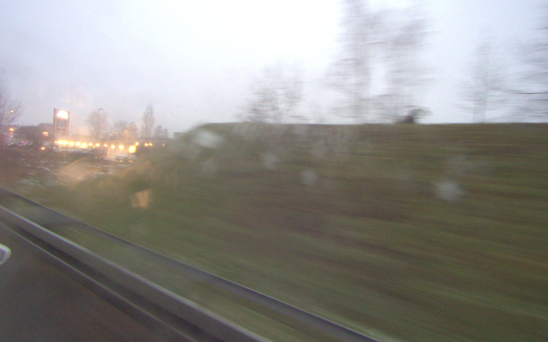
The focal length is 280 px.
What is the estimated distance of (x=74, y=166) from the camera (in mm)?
23002

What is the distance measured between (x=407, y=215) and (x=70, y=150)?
63.6 m

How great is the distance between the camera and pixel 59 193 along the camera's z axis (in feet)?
37.8

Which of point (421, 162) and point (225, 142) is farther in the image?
point (225, 142)

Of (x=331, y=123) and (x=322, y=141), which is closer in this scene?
(x=322, y=141)

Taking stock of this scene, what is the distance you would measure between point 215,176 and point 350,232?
447 centimetres

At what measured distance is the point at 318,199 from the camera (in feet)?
20.1

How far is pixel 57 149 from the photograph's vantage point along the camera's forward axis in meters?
54.3

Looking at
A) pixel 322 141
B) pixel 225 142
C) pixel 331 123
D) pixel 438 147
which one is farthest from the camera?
pixel 225 142

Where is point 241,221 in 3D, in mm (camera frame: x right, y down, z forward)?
(-766, 922, 6309)

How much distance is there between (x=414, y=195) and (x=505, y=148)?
2.47m

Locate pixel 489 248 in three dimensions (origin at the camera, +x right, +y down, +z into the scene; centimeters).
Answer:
(327, 104, 431)

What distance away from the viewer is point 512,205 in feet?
16.0

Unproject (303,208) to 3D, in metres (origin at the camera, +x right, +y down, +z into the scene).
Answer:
(0.60, 0.62, 6.04)

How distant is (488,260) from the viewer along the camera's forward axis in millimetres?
4169

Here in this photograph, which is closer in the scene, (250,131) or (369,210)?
(369,210)

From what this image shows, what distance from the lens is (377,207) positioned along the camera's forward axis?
555 centimetres

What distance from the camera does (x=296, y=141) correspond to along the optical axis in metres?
8.51

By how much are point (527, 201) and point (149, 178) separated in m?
9.70

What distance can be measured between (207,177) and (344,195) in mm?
4198

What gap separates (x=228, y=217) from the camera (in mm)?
6523

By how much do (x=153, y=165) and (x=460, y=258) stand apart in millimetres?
9841

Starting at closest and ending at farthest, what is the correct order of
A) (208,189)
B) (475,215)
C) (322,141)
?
(475,215), (208,189), (322,141)
